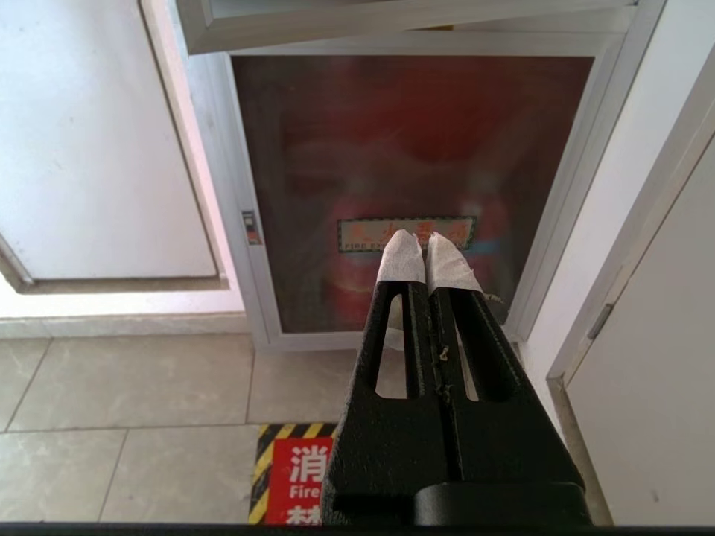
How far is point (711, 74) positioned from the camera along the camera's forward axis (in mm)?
581

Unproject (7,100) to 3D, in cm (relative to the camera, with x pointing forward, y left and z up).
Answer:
(99.5, 69.9, 33.7)

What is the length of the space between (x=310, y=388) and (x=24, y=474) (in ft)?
2.323

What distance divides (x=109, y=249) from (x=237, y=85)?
0.748m

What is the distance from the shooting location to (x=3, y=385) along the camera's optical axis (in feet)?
4.473

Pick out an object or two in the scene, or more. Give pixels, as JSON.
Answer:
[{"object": "red strip label", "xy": [447, 229]}]

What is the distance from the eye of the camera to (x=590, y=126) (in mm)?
797

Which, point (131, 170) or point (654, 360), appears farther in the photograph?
point (131, 170)

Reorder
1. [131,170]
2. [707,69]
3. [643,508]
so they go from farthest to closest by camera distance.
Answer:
1. [131,170]
2. [643,508]
3. [707,69]

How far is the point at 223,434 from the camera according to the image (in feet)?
4.141

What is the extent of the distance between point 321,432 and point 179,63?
90.4cm

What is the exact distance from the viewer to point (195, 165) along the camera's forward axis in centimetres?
111.0

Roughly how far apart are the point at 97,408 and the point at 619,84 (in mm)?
1415

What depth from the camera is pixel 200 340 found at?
1.467 meters

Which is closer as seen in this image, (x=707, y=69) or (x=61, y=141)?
(x=707, y=69)

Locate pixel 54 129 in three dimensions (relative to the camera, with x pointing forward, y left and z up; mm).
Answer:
(1041, 636, 292)

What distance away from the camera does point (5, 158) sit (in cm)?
109.0

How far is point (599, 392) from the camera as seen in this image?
0.937 metres
